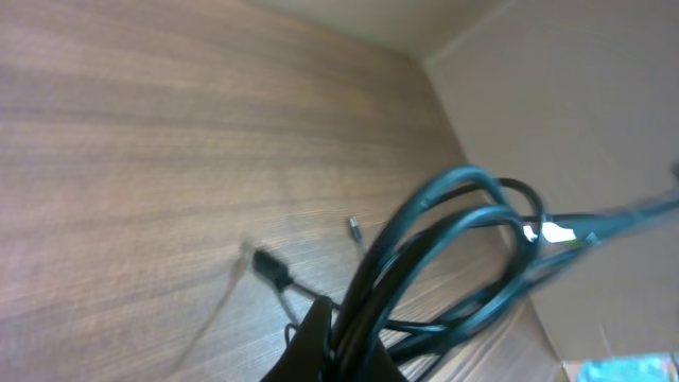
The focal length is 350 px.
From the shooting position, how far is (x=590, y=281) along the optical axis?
715 mm

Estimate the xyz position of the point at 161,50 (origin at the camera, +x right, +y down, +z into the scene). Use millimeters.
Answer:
(-209, -166, 399)

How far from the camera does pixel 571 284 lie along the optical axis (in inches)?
29.10

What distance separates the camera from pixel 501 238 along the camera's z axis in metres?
0.809

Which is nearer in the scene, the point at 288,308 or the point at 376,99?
the point at 288,308

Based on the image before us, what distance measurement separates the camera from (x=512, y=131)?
2.621ft

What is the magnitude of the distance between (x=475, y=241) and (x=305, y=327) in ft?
2.331

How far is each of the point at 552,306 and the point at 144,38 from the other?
906mm

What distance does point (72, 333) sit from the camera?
0.818 ft

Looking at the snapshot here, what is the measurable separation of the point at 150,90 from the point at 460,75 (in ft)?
2.442

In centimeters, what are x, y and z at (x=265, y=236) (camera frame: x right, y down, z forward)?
(-8.4, 5.0, 39.1)

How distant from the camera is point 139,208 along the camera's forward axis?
314 millimetres

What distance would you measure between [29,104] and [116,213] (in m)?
0.116

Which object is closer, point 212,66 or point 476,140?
point 212,66

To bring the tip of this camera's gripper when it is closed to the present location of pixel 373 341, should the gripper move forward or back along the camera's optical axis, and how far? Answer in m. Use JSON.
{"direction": "back", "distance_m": 0.027}

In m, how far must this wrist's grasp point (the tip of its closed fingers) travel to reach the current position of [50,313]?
0.263

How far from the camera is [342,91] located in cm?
61.3

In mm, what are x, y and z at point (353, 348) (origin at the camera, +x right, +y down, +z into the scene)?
(3, 30, 66)

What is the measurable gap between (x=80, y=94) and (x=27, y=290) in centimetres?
17.9

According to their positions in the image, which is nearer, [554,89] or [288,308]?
[288,308]

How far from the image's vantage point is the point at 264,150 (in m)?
0.440

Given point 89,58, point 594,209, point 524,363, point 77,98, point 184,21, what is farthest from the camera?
point 594,209

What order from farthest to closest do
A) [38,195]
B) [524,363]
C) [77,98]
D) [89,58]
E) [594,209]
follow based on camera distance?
[594,209] → [524,363] → [89,58] → [77,98] → [38,195]

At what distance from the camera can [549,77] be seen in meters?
0.742

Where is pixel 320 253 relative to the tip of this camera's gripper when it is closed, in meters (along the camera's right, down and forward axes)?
(-0.023, 0.043, 0.338)

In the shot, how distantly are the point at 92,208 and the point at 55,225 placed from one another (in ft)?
0.093

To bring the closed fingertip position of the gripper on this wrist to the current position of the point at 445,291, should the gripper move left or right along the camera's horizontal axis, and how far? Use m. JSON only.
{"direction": "right", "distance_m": 0.177}
